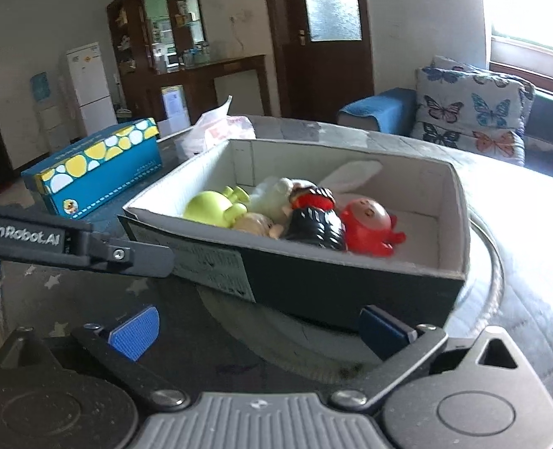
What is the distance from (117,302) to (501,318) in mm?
343

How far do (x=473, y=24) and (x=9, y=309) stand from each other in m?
2.189

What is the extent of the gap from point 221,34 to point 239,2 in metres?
0.388

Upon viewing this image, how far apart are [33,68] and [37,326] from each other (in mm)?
4584

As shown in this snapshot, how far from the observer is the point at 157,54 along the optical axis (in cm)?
363.1

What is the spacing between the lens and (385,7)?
1.533 meters

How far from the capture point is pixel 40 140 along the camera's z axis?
329.6cm

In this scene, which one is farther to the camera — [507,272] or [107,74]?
[107,74]

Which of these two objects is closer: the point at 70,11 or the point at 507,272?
the point at 507,272

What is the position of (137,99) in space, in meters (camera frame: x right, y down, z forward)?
(-1.876, -1.744, 3.707)

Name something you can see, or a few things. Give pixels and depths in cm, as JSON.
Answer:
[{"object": "black toy", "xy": [315, 227], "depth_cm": 23.6}, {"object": "red round toy", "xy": [369, 227], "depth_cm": 25.6}]

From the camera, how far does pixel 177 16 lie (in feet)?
9.180

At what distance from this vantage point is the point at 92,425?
0.132 ft

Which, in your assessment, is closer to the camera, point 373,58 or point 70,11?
point 373,58

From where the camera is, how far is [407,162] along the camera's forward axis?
31.4cm

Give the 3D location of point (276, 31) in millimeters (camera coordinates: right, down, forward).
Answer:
(24, -1563, 2154)

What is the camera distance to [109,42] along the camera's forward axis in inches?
139.02

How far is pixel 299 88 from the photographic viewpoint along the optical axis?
2.497m
